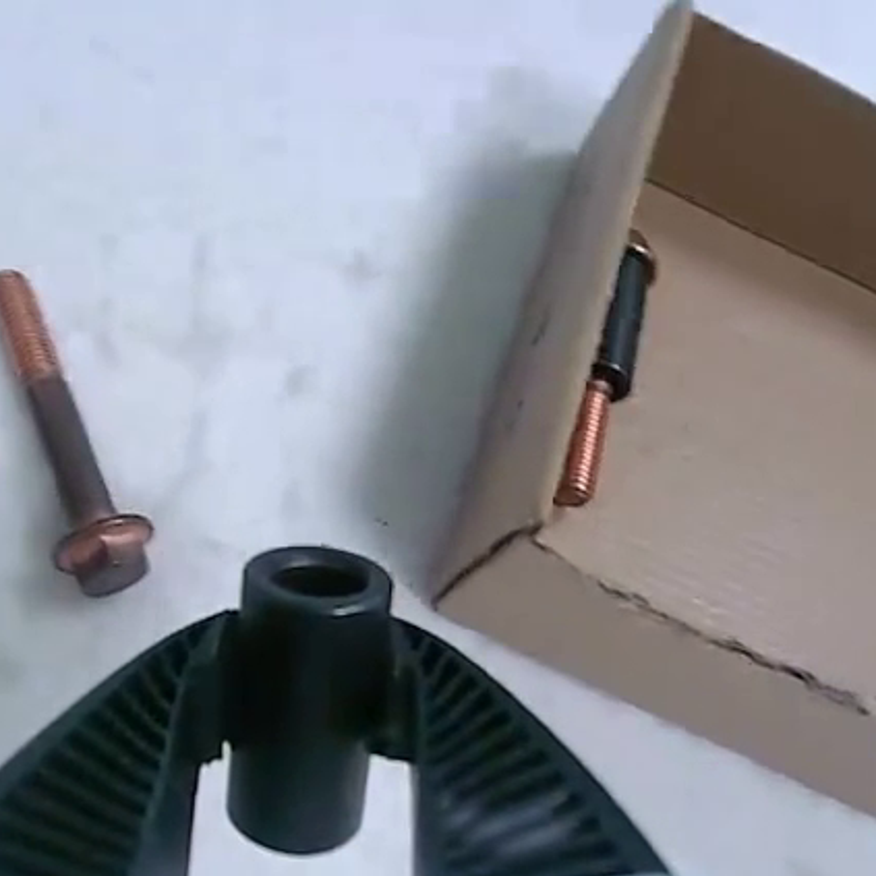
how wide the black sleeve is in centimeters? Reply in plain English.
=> Side to side, the width of the black sleeve is about 2.2 cm.
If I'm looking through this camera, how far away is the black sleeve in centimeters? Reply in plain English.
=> From the lens, the black sleeve is about 11.7 cm away.
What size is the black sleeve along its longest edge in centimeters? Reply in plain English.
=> The overall length of the black sleeve works out to 4.1 cm.
